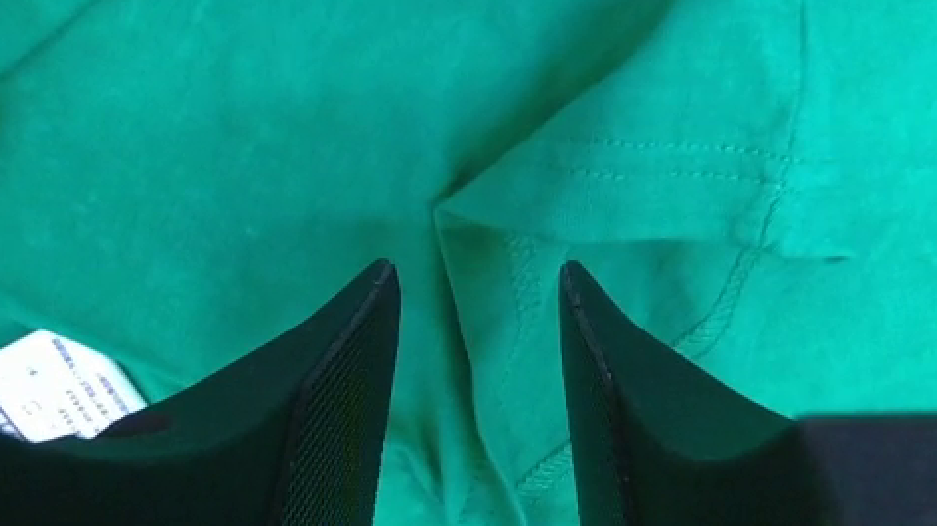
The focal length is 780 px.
**Question:** The white label at 34,392, left or right of the fingertips, and how much (centimeters)? Roughly is fine. Format: JSON Use signs: + is right.
**Answer:** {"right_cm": -9}

**Question:** From the camera, how far is the white label at 34,392 (centimeters)? Roughly is fine. Format: JSON
**Answer:** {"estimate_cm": 16}

